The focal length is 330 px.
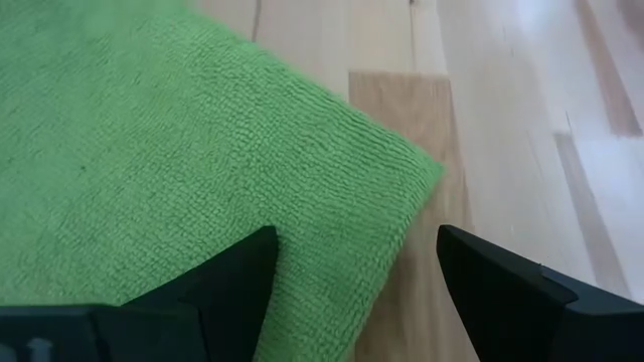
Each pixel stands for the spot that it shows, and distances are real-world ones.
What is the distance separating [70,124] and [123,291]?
0.216ft

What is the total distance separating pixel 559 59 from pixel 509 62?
0.086 ft

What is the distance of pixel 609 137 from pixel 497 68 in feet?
0.18

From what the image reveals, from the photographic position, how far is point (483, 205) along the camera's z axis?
12.3 cm

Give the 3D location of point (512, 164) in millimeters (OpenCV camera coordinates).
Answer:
(75, -8, 130)

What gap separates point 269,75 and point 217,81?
0.067 ft

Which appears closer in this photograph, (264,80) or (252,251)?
(252,251)

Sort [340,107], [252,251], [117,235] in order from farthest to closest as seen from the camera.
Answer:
[340,107], [117,235], [252,251]

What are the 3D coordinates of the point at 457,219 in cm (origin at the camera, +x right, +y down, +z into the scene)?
(4.9, 1.3, 12.0)

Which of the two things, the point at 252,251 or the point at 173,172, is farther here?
the point at 173,172

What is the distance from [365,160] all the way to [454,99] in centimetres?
5.2

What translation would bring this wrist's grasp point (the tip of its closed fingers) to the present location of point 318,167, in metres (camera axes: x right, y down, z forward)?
(-0.013, -0.025, 0.010)

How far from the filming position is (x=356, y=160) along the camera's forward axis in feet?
0.40

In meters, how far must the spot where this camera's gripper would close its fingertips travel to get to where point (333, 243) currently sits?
0.007

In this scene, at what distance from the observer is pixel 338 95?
0.14 meters

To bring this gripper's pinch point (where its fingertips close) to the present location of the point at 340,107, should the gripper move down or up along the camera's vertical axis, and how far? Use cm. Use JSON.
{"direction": "up", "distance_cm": 5.0}

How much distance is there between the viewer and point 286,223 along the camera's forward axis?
0.367ft

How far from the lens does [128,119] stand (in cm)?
12.1

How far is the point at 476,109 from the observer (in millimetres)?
139

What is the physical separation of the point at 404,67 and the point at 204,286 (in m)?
0.12

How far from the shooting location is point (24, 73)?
4.84 inches

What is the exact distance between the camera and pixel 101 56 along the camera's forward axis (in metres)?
0.13

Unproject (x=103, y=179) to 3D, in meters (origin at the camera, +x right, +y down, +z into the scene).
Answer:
(-0.077, -0.002, 0.112)

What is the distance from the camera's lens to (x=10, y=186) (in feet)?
0.35

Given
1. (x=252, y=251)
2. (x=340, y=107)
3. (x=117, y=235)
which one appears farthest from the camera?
(x=340, y=107)

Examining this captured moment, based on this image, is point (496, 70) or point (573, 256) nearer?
point (573, 256)

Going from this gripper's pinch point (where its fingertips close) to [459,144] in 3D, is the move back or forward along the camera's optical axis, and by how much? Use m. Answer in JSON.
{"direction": "forward", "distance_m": 0.022}
